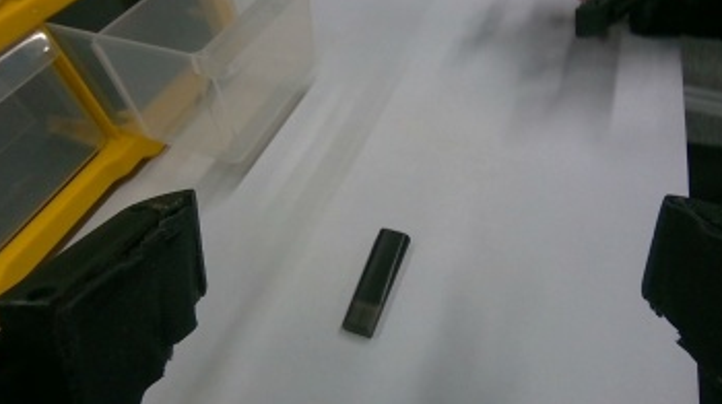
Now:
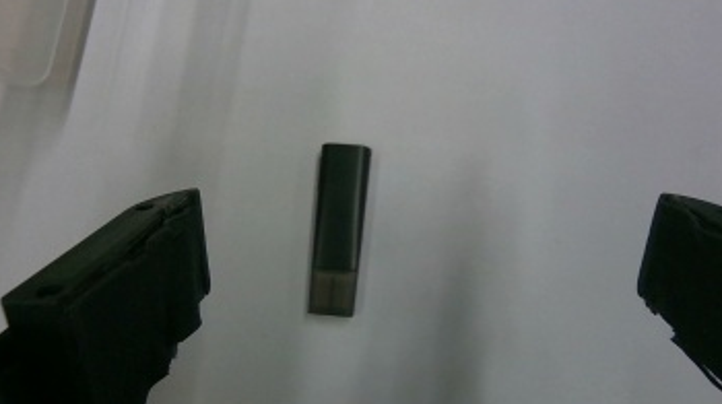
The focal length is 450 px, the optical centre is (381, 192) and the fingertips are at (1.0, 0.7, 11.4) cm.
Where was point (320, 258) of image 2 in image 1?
[361, 292]
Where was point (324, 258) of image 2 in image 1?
[364, 292]
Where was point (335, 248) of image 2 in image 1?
[373, 286]
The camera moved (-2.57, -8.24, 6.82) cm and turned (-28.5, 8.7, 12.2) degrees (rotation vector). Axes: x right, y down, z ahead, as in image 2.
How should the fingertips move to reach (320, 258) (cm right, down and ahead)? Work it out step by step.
Same point in image 1: (361, 292)
Lens distortion: small
Without the rotation = (361, 292) rotated by (28.5, -8.7, -12.2) degrees = (288, 74)
Parallax in y = 74 - 258 = -184 px
Pixels from centre = 74 - 192 = -118 px
Depth = (focal length * move down - pixels from centre * move ahead) / parallax = (450 * (-8.24) - (-118) * 6.82) / (-184) = (-3708 - (-804.76)) / (-184) = -2903.24 / (-184) = 15.8 cm
Right of the camera = (x - centre x) * depth / focal length = (320 - 381) * 15.8 / 450 = -2.1 cm
Down from the camera = (y - centre y) * depth / focal length = (258 - 192) * 15.8 / 450 = 2.3 cm
Offset = (right, down, depth) - fingertips = (-2.1, 2.3, 15.8) - (1.0, 0.7, 11.4) = (-3.1, 1.6, 4.4) cm
If I closed now, would that point be between the fingertips? no
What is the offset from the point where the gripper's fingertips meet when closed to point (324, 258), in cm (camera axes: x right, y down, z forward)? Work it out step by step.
Same point in image 1: (364, 292)
Lens distortion: small
Without the rotation = (364, 292) rotated by (28.5, -8.7, -12.2) degrees = (291, 73)
Parallax in y = 73 - 258 = -185 px
Pixels from centre = 73 - 192 = -119 px
Depth = (focal length * move down - pixels from centre * move ahead) / parallax = (450 * (-8.24) - (-119) * 6.82) / (-185) = (-3708 - (-811.58)) / (-185) = -2896.42 / (-185) = 15.7 cm
Right of the camera = (x - centre x) * depth / focal length = (324 - 381) * 15.7 / 450 = -2.0 cm
Down from the camera = (y - centre y) * depth / focal length = (258 - 192) * 15.7 / 450 = 2.3 cm
Offset = (right, down, depth) - fingertips = (-2.0, 2.3, 15.7) - (1.0, 0.7, 11.4) = (-3.0, 1.6, 4.3) cm
If I closed now, would that point be between the fingertips? no
